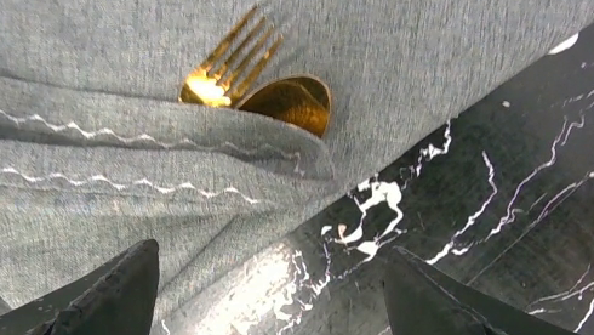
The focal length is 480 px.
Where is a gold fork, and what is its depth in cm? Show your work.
Location: (222, 79)
Opposite edges: (199, 103), (273, 24)
Span in pixels = √((273 - 199)² + (103 - 24)²) = 108 px
Actual span ≈ 5.4 cm
Distance = focal length × actual span / span in pixels = 480 × 5.4 / 108 = 24.0 cm
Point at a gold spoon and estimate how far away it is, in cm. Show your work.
Location: (297, 100)
Opposite edges: (279, 119), (294, 77)
Span in pixels = √((294 - 279)² + (119 - 77)²) = 45 px
Actual span ≈ 2.1 cm
Distance = focal length × actual span / span in pixels = 480 × 2.1 / 45 = 22.4 cm
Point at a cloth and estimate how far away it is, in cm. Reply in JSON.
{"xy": [46, 23], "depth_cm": 25.1}
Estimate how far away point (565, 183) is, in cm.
23.2
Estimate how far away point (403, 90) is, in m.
0.231
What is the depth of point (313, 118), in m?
0.230
